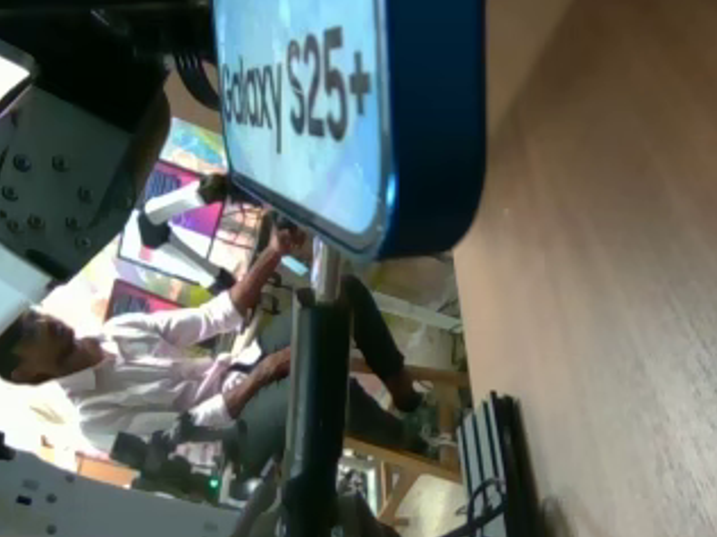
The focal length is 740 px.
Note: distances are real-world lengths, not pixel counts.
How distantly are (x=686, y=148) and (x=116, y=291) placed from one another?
2611 millimetres

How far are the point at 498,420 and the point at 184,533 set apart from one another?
283 mm

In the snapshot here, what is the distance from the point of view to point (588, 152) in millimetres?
629

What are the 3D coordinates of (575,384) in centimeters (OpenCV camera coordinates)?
(15.7, 8.4, 54.7)

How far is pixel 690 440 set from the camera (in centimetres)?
42.2

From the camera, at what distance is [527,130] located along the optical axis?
76.8 cm

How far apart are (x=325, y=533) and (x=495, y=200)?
0.729 metres

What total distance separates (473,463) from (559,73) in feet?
1.281

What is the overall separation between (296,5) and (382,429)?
1.873m

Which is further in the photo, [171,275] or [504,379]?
[171,275]

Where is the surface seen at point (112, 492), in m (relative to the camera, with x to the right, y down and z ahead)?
(-0.142, 0.129, 0.419)

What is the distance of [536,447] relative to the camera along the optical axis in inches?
22.35

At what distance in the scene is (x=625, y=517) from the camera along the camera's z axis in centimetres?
45.2

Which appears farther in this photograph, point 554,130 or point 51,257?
point 554,130

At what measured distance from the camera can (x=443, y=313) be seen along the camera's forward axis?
2.650 meters

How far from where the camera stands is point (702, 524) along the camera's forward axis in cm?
39.5

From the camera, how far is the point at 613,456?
0.481 metres

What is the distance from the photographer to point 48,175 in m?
0.258

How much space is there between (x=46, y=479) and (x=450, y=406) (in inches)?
66.22

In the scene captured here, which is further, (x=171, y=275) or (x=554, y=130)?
(x=171, y=275)

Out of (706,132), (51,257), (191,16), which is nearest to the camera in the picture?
(191,16)

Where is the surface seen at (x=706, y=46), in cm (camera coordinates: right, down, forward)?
(24.2, -15.5, 52.0)

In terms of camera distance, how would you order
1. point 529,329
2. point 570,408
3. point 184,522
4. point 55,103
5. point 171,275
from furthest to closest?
1. point 171,275
2. point 529,329
3. point 570,408
4. point 184,522
5. point 55,103
